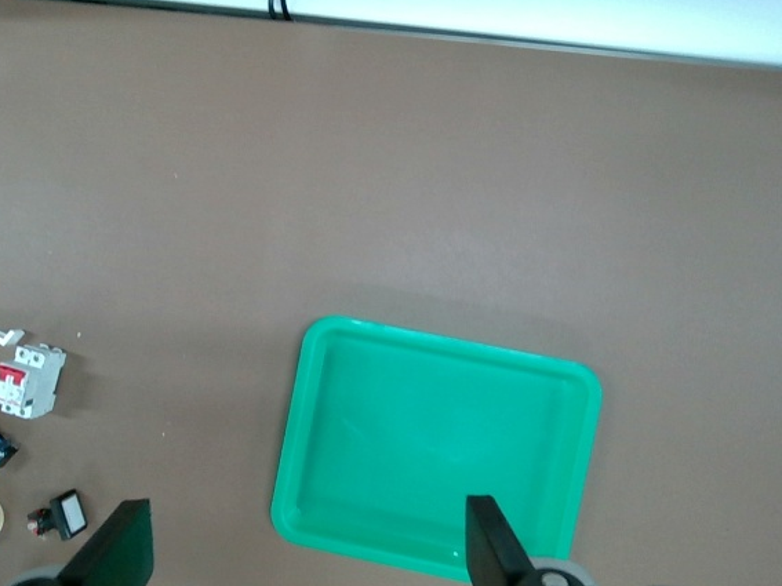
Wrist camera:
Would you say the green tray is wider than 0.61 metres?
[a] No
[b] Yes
[a] No
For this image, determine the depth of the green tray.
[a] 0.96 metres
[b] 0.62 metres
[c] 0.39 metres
[b] 0.62 metres
